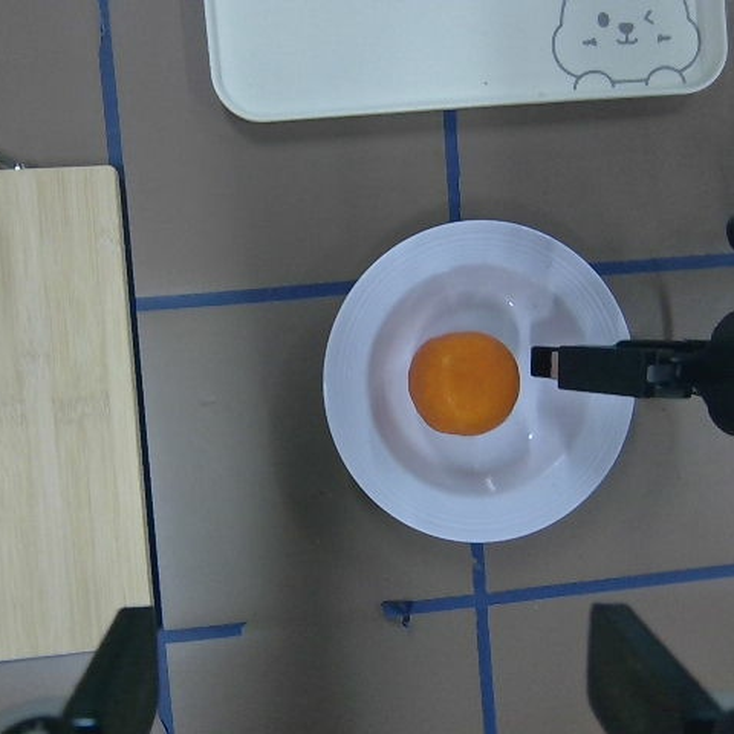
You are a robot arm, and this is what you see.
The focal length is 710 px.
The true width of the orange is 0.073m.
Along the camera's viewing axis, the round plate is 0.506m out.
